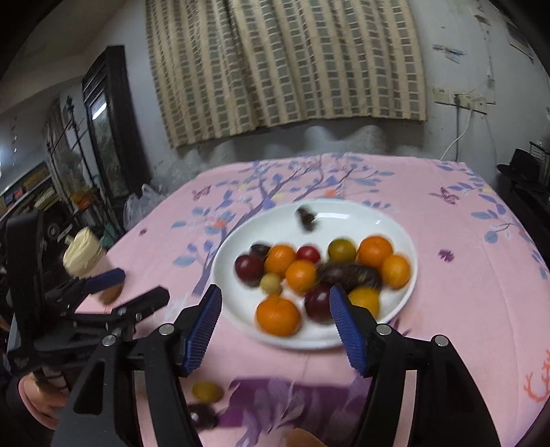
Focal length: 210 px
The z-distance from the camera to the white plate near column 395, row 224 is twenty-six centimetres.
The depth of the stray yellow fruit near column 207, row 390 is fourteen centimetres.
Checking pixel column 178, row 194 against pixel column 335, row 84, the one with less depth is pixel column 178, row 194.
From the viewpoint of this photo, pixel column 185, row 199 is fifty-five centimetres away.
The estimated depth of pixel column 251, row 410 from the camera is fourteen centimetres.
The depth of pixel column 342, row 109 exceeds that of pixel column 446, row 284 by fifty-nine centimetres.
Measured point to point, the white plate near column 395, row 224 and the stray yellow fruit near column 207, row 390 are thirty centimetres apart.
